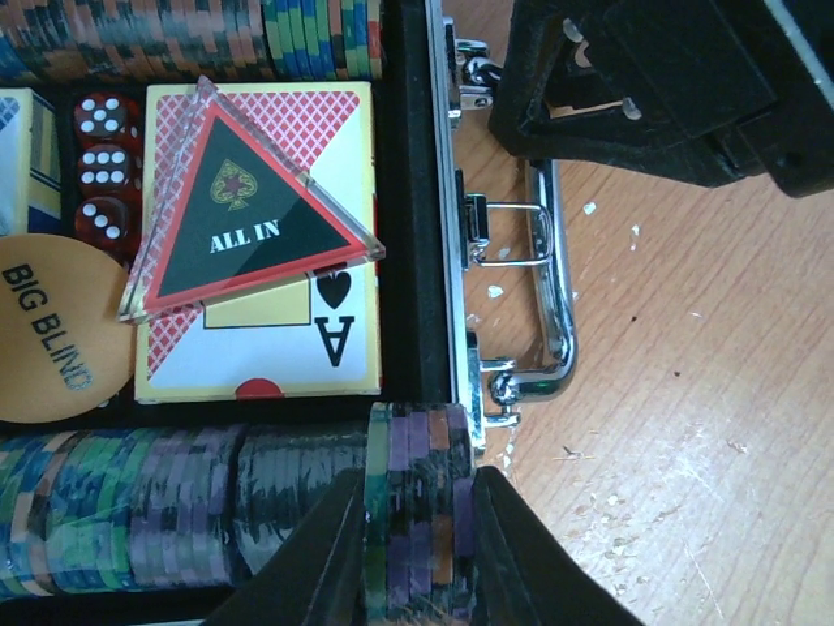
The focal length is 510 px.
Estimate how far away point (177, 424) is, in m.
0.138
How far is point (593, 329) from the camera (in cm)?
17.1
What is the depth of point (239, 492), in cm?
12.0
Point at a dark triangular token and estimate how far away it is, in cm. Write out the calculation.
Location: (248, 228)
Endpoints: (161, 310), (292, 174)
Size in the image = √((292 - 161)² + (310 - 174)²) = 189 px
Physical size ≈ 5.0 cm
Distance from the camera = focal length × physical size / size in the image = 510 × 5.0 / 189 = 13.5 cm
